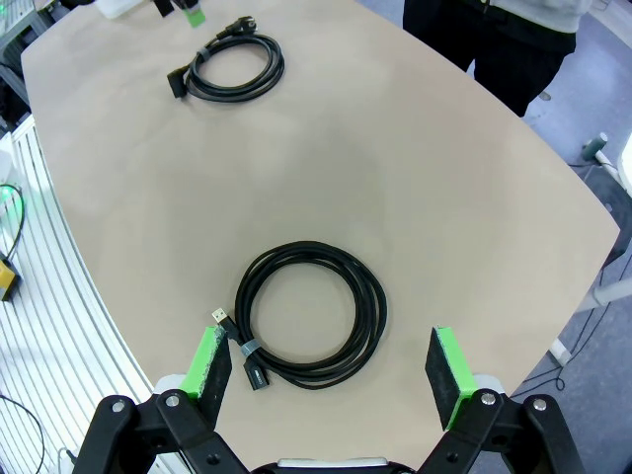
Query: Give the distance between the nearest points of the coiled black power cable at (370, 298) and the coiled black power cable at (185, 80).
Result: ~222 mm
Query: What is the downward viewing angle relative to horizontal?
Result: ~71 deg
